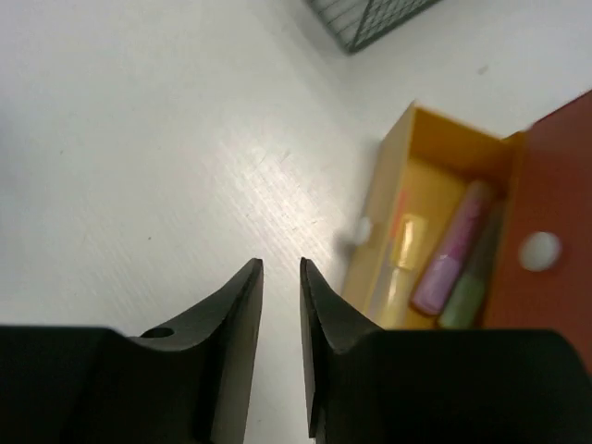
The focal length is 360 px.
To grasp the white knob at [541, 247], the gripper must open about 0.020 m.
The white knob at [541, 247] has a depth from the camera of 0.186 m.
